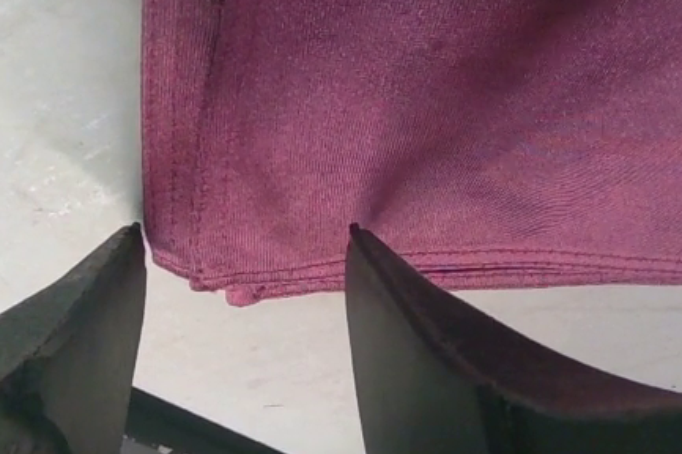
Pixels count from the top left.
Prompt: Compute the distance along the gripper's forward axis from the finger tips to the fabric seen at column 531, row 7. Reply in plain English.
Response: Along the gripper's pointing direction, the fabric seen at column 531, row 7 lies ahead of the fingertips by 1.1 centimetres.

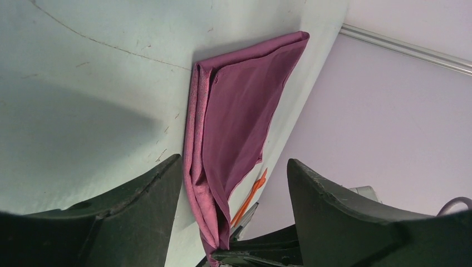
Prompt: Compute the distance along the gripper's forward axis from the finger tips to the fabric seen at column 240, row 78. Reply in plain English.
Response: Along the gripper's pointing direction, the fabric seen at column 240, row 78 lies ahead of the fingertips by 8.7 centimetres.

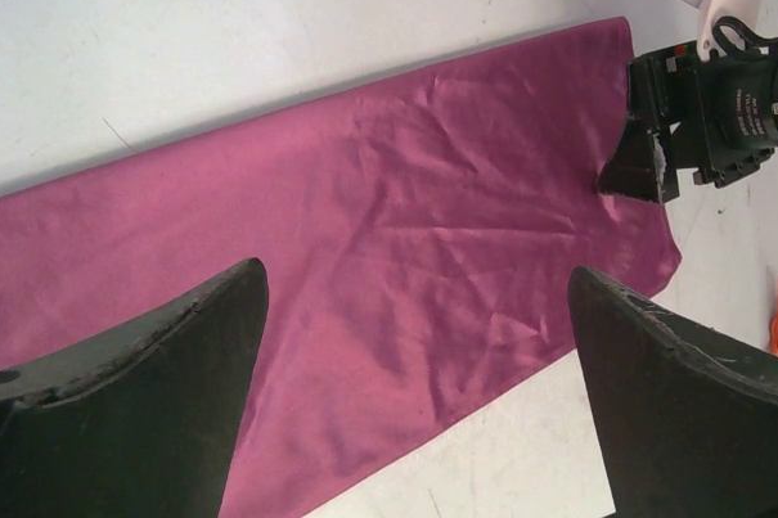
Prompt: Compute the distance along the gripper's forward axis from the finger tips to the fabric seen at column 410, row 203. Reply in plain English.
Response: Along the gripper's pointing direction, the fabric seen at column 410, row 203 lies ahead of the fingertips by 16.1 centimetres.

